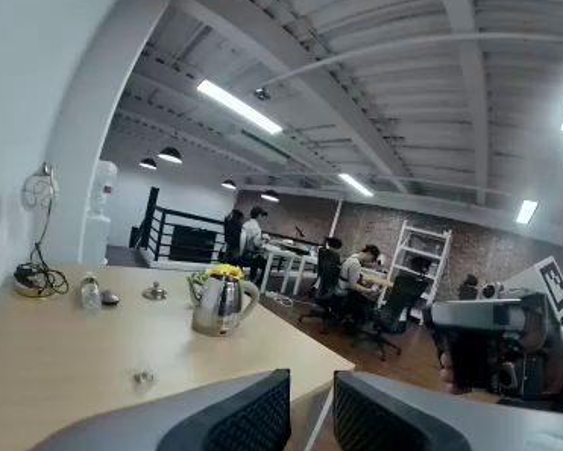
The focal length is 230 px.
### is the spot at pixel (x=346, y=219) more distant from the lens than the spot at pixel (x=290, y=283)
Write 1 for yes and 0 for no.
1

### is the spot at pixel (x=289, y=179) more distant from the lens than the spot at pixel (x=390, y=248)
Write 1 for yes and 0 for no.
1

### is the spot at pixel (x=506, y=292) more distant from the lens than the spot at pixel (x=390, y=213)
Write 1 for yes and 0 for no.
0

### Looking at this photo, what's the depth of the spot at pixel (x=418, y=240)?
around 4.46 m

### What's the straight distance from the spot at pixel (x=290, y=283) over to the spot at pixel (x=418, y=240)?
around 2.92 m

